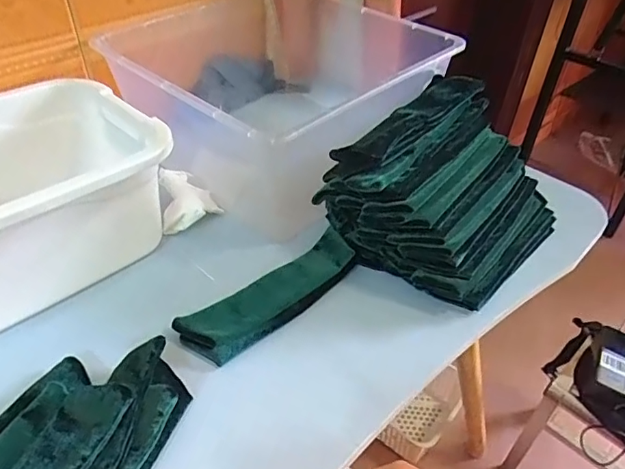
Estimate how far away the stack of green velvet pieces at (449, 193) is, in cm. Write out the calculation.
Edges: (381, 121), (501, 286)
Real span ≈ 20.1 cm
Span in the image = sqrt((501 - 381)^2 + (286 - 121)^2) = 204 px
Focal length ≈ 500 px
Distance = focal length * real span / span in the image = 500 * 20.1 / 204 = 49.3 cm
